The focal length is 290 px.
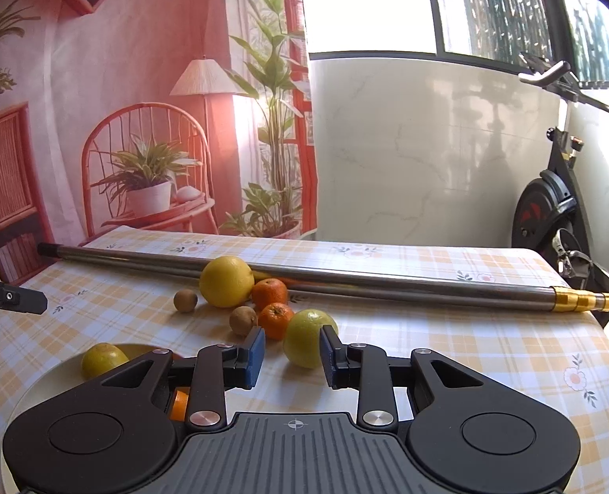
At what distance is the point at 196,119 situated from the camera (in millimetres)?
814

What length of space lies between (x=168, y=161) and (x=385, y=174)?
0.945 m

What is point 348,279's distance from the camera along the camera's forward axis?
0.314 meters

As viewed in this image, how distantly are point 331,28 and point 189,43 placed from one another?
2.789ft

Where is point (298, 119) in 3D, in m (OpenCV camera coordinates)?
(-0.021, -0.514, 1.109)

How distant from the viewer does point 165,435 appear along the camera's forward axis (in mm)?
45

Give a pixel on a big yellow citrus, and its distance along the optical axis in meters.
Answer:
(226, 281), 0.295 meters

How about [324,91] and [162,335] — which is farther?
[324,91]

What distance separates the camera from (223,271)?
29.8 cm

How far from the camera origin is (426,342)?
0.246m

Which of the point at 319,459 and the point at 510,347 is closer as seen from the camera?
the point at 319,459

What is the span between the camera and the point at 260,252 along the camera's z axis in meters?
0.457

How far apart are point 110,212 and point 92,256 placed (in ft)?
1.104

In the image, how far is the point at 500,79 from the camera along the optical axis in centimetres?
98.3

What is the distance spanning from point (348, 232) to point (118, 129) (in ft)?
3.656

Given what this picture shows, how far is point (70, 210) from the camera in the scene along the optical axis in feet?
1.989

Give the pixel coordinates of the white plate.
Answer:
(42, 386)

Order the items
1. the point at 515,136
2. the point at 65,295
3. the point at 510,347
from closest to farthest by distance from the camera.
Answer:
the point at 510,347, the point at 65,295, the point at 515,136

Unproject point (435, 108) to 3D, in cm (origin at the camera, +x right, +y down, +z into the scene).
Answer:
(59.7, -63.6, 114.1)

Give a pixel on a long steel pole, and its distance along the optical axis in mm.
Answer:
(345, 279), 315 mm

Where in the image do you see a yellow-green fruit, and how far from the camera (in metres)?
[305, 342], 0.217 metres
